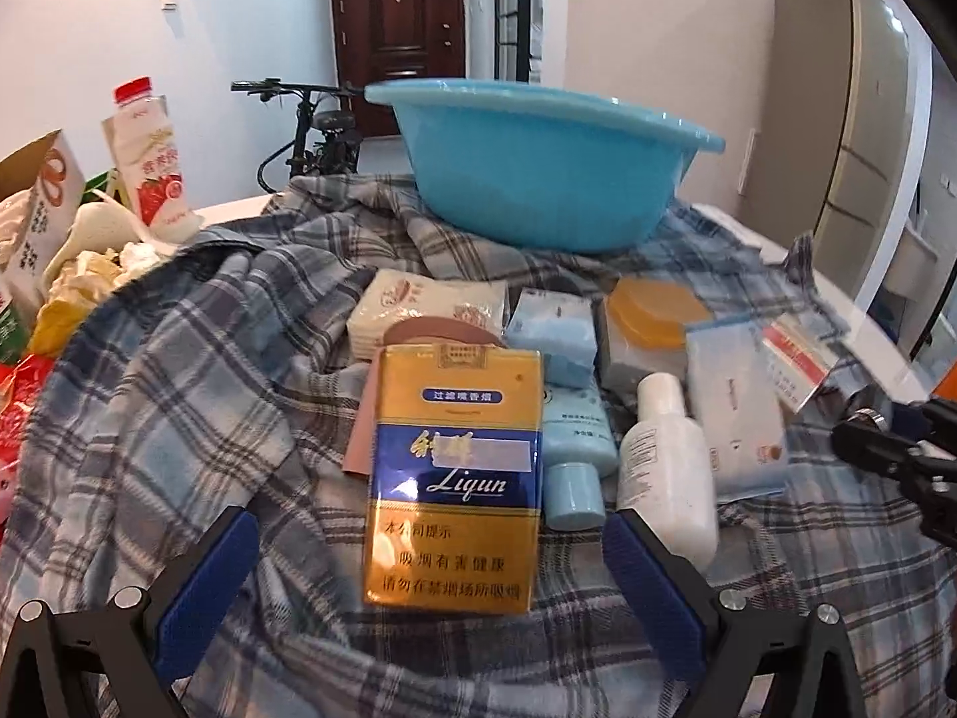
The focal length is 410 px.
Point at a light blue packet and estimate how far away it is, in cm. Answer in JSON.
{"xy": [553, 334], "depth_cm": 17.0}
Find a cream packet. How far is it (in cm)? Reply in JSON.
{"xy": [430, 307], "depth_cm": 18.7}
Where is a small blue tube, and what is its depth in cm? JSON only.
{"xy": [573, 454], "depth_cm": 14.9}
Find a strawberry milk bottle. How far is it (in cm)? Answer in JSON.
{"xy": [147, 161], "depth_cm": 27.3}
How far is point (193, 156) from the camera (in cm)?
99.0
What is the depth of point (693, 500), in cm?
11.1
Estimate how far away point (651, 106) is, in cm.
107.6
